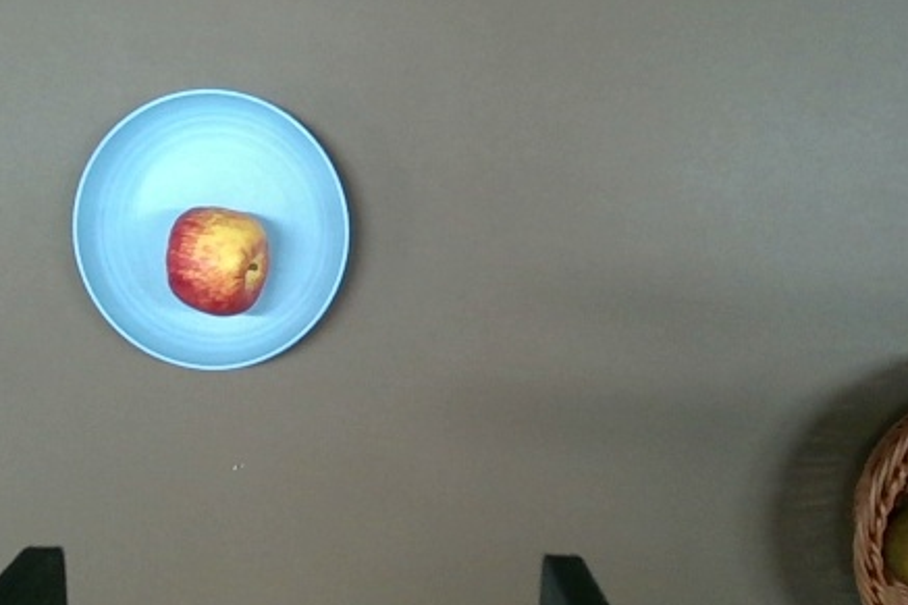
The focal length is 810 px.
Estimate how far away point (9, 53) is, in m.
0.59
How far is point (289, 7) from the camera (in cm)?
57.6
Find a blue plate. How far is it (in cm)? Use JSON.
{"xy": [198, 146], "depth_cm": 58.4}
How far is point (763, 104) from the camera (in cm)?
56.7
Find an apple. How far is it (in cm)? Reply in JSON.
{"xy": [217, 260], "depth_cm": 52.6}
